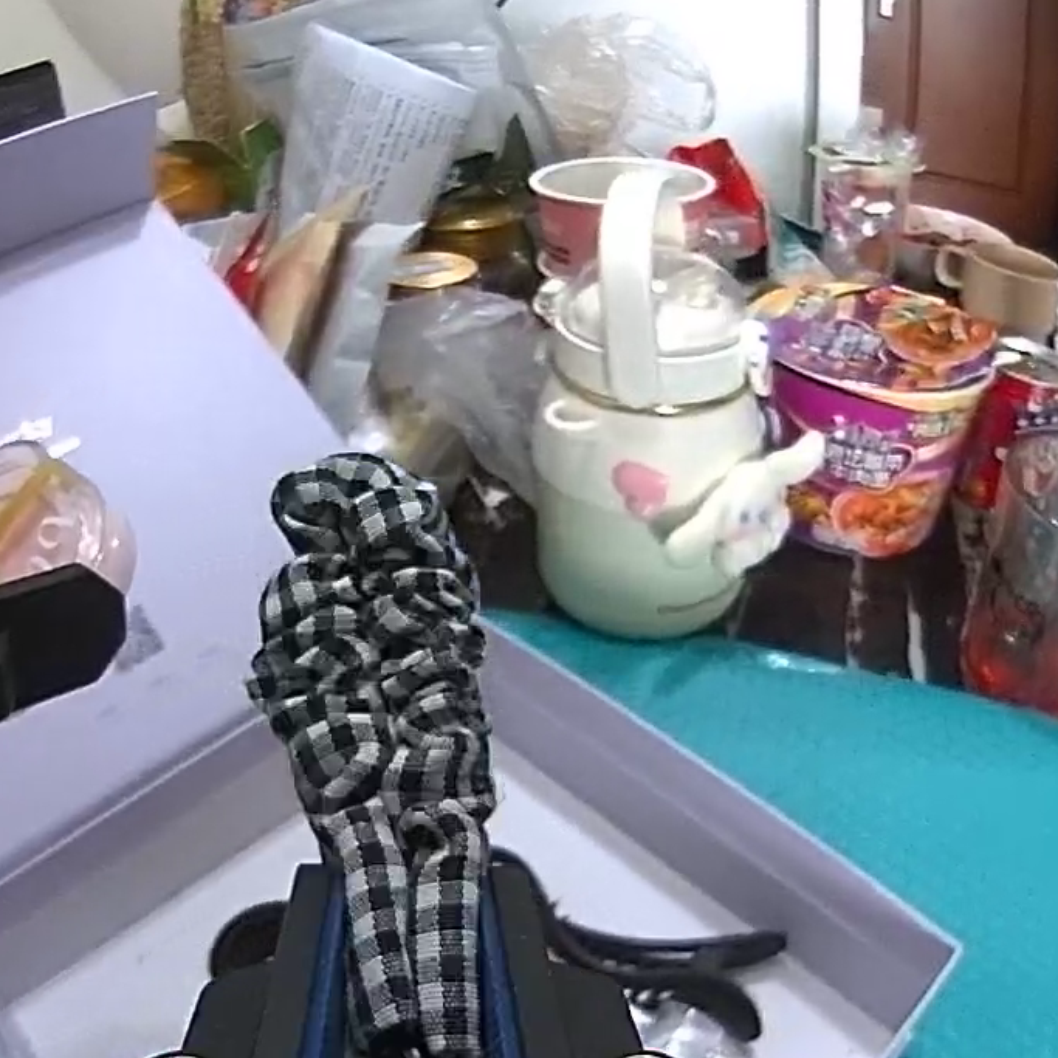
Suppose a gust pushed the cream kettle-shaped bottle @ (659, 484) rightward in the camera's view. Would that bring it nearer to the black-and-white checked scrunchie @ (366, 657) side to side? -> no
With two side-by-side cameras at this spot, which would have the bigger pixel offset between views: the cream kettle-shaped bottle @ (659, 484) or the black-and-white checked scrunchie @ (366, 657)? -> the black-and-white checked scrunchie
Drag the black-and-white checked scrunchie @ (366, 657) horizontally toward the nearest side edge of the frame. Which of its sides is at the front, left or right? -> left
